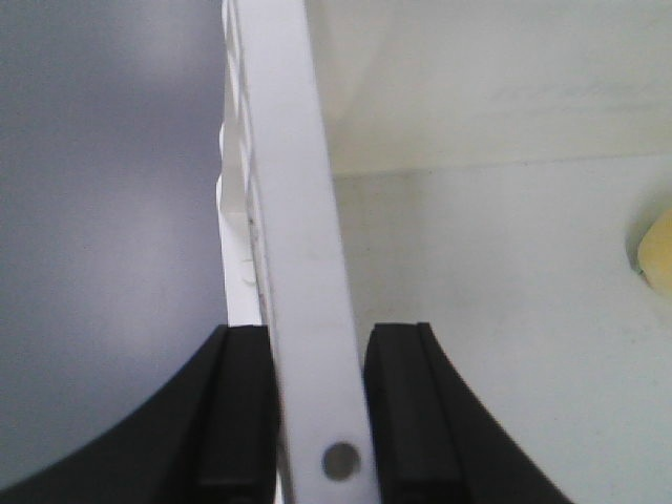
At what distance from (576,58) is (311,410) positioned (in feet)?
0.785

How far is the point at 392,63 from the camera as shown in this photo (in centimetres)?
22.6

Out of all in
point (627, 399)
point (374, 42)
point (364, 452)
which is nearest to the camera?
point (364, 452)

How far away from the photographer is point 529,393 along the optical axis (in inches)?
12.77

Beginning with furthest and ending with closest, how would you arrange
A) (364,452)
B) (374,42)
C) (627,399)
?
1. (627,399)
2. (374,42)
3. (364,452)

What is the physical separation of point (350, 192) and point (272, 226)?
0.256m

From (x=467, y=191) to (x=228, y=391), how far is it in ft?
0.973

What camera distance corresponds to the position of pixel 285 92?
0.346 ft

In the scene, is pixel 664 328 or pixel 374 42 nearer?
pixel 374 42

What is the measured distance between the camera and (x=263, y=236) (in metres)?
0.096

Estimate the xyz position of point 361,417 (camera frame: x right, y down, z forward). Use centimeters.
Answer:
(0.6, 3.0, 8.2)

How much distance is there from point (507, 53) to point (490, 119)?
0.222 ft

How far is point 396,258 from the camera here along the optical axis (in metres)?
0.337

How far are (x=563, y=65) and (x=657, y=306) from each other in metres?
0.195

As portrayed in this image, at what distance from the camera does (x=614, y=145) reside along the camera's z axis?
36.0cm

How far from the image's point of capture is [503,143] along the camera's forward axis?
33.1cm

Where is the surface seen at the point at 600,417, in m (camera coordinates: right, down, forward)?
(0.172, 0.117, 0.325)

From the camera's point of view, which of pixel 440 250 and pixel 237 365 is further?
pixel 440 250

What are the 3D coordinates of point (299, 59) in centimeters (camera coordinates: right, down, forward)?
(-0.5, -3.5, 10.8)

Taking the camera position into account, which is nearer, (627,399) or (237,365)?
(237,365)

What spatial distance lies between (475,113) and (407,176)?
7.3cm

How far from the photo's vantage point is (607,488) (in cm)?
31.2

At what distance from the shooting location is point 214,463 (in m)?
0.074
